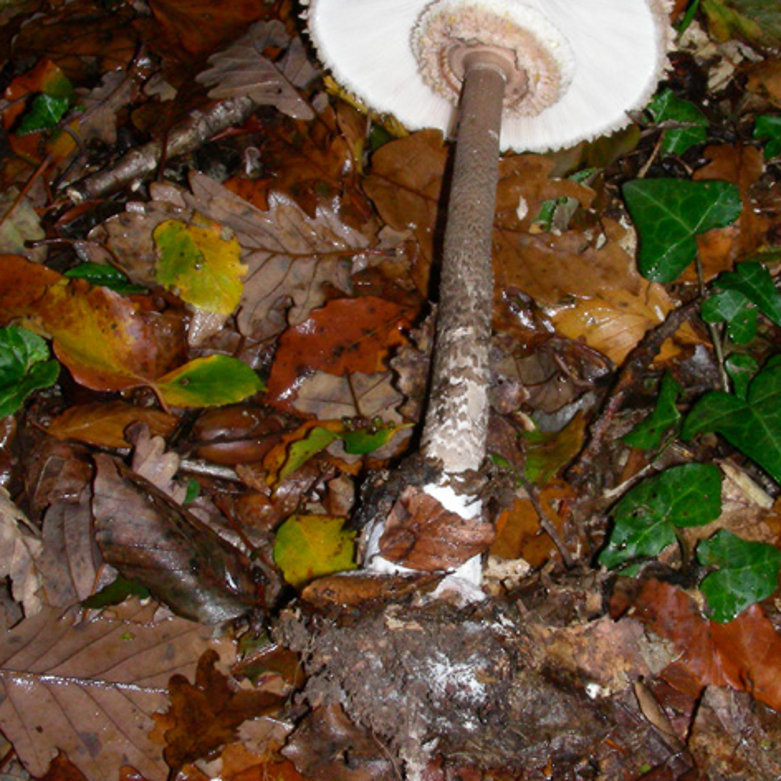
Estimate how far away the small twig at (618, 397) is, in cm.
55.8
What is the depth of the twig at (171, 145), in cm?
66.8
